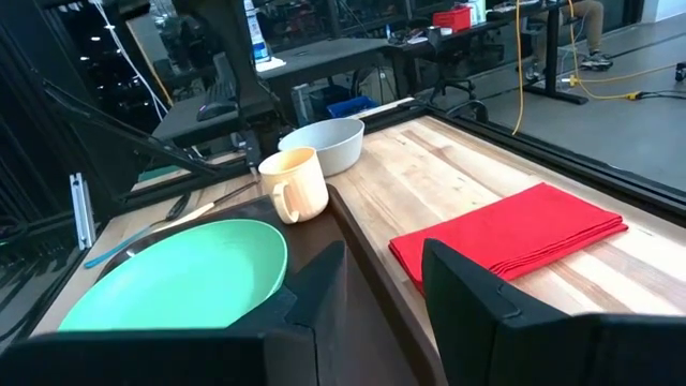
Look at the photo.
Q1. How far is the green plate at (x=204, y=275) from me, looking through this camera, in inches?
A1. 17.9 inches

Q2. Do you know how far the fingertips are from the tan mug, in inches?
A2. 14.9 inches

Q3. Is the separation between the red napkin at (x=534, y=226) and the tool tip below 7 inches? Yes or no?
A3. no

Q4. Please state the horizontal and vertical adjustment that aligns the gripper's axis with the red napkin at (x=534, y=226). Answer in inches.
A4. 7.6 inches right, 4.4 inches down

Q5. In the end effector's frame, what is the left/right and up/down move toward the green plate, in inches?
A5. 8.0 inches left, 8.0 inches down

